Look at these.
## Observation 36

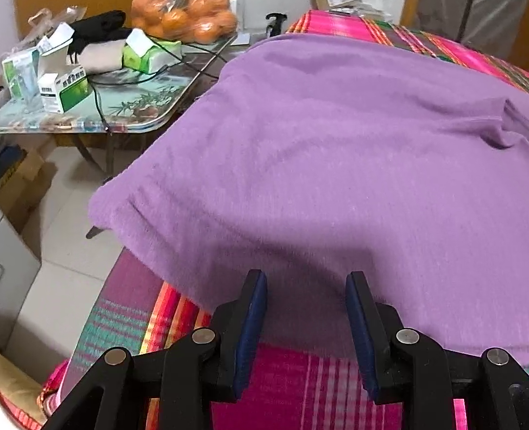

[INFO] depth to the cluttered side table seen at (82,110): 19.8 inches
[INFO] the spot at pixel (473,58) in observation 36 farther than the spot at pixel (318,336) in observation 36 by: 12.5 inches
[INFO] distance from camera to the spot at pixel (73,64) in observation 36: 19.6 inches
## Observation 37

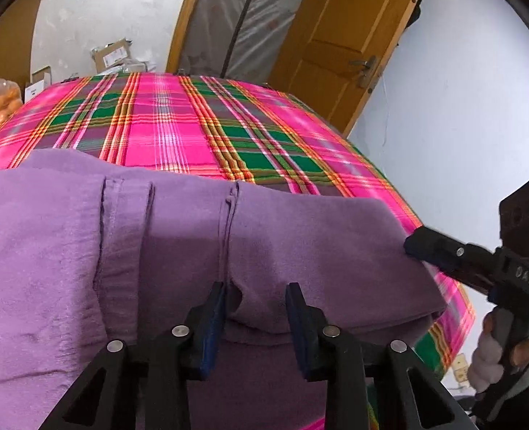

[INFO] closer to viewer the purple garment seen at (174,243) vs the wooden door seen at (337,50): the purple garment
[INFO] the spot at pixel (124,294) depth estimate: 3.6 inches
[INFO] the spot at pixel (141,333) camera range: 3.4 inches
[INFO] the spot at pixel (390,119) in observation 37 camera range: 36.6 inches
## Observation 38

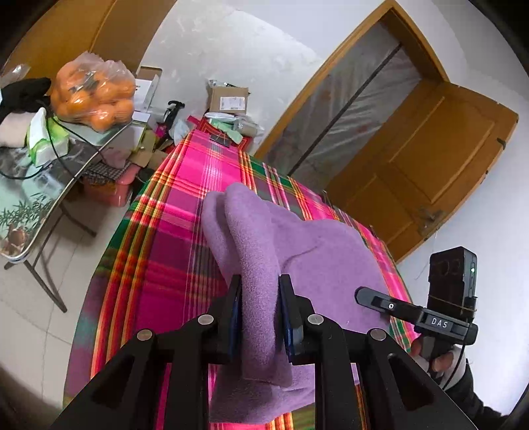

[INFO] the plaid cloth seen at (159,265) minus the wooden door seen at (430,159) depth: -30.6 inches
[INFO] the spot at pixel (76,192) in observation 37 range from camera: 4.5 inches
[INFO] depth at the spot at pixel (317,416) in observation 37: 3.3 inches
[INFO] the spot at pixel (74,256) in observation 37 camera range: 3.5 inches
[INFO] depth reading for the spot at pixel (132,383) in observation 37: 1.9 inches
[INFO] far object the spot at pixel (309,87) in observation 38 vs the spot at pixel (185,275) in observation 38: the spot at pixel (309,87) in observation 38
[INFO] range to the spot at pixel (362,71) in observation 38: 43.5 inches
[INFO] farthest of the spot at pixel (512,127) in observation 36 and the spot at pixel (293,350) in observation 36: the spot at pixel (512,127) in observation 36
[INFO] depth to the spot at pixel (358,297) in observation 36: 3.7 inches
